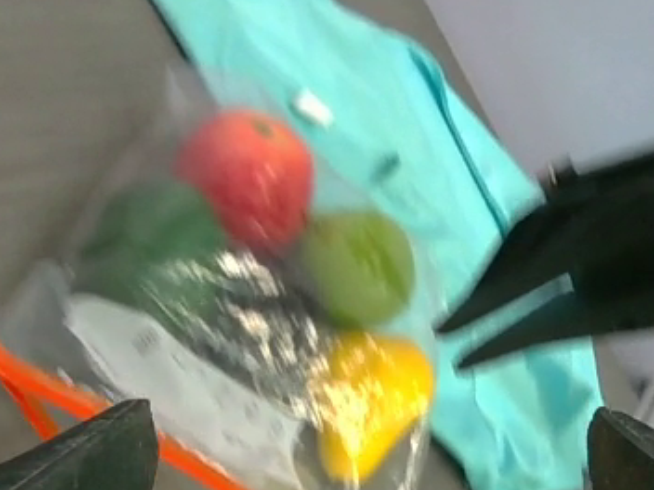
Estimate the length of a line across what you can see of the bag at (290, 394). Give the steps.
Physical span ≈ 22.8 cm
Edges: (71, 239), (415, 483)
Apparent span = √((415 - 71)² + (483 - 239)²) = 422 px
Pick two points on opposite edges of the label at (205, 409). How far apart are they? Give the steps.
Physical span ≈ 12.8 cm
Edges: (65, 311), (295, 472)
Apparent span = √((295 - 65)² + (472 - 311)²) = 281 px
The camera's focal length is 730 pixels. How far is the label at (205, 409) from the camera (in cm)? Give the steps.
Depth = focal length · physical span / apparent span = 730 · 12.8 / 281 = 33.3 cm
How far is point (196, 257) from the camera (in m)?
0.338
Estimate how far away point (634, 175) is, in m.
0.293
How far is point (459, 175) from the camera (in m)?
0.688
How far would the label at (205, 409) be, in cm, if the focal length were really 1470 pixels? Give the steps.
Depth = focal length · physical span / apparent span = 1470 · 12.8 / 281 = 67.0 cm
